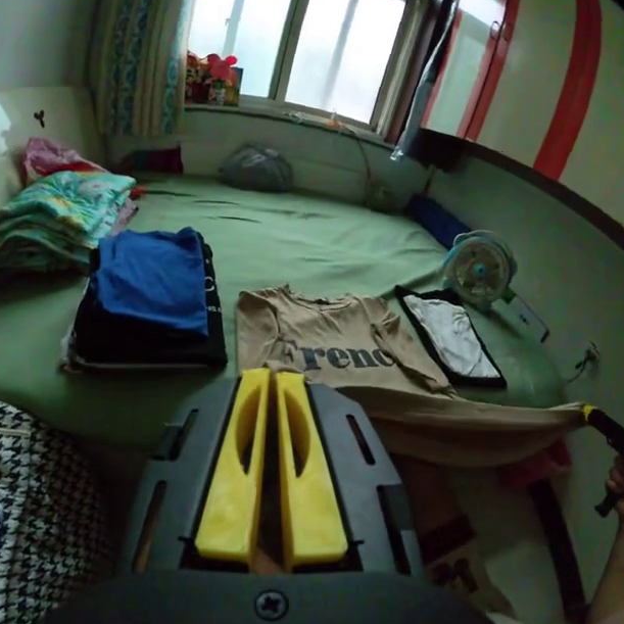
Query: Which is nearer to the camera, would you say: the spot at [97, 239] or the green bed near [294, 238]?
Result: the spot at [97, 239]
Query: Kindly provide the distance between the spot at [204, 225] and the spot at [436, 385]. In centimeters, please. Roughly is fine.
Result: about 108 centimetres
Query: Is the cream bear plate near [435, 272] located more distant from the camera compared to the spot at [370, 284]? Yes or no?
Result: not in this picture
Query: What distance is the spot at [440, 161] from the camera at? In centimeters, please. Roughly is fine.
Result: about 199 centimetres
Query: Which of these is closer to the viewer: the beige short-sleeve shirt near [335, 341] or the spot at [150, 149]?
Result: the beige short-sleeve shirt near [335, 341]
